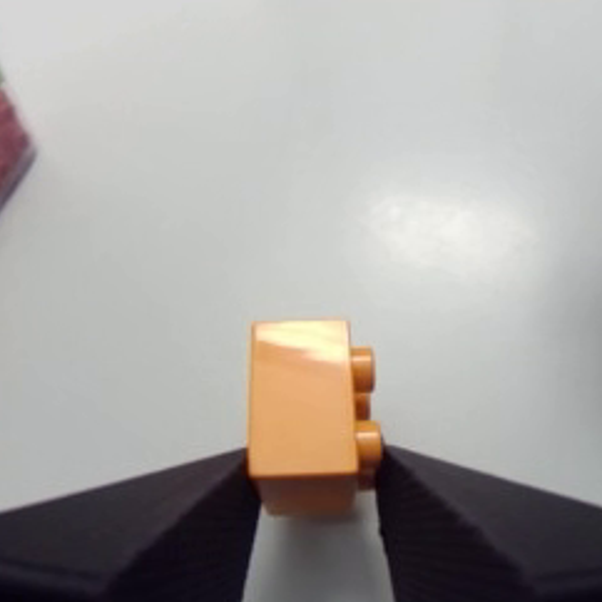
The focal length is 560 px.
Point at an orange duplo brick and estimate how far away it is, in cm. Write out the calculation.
Position in the image: (309, 411)
Edge pixels: (314, 322), (314, 516)
Size in pixels = 516 − 322 = 194 px
Actual size ≈ 3.7 cm
Distance from the camera = focal length × actual size ÷ size in pixels = 560 × 3.7 ÷ 194 = 10.7 cm
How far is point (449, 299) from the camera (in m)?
0.152
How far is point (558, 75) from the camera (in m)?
0.191
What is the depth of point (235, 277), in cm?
16.5
